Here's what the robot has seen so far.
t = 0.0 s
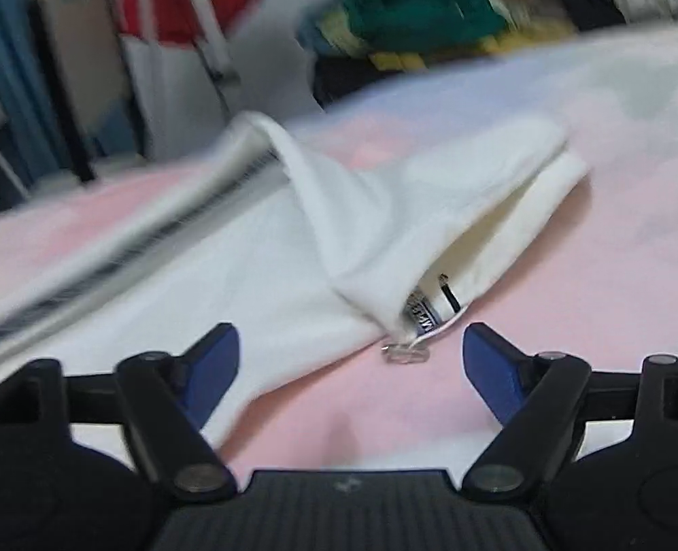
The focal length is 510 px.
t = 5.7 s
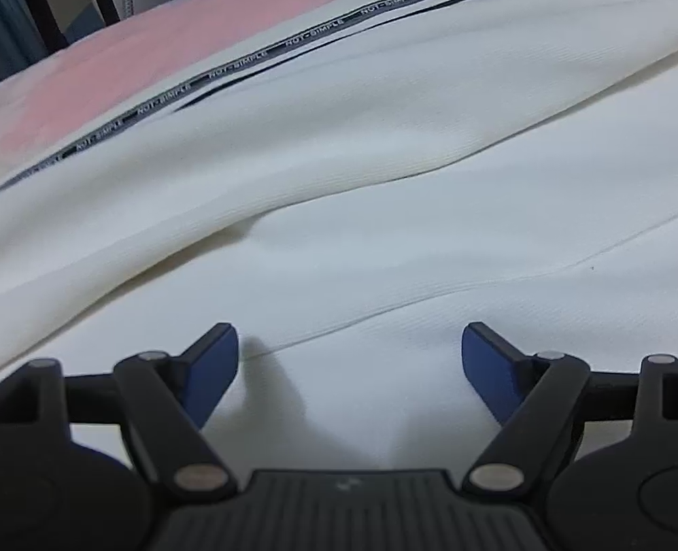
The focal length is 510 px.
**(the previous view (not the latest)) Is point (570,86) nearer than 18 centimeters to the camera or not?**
no

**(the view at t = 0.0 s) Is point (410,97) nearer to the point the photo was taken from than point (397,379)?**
no

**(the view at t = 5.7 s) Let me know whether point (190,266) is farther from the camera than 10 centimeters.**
yes

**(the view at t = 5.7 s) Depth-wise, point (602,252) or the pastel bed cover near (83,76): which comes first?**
Should be point (602,252).

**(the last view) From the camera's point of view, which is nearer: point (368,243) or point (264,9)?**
Point (368,243).

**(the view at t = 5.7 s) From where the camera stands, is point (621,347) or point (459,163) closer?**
That would be point (621,347).

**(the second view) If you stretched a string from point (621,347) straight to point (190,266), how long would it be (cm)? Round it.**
Approximately 16 centimeters.

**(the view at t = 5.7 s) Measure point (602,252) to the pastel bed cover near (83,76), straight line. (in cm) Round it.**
Approximately 47 centimeters.

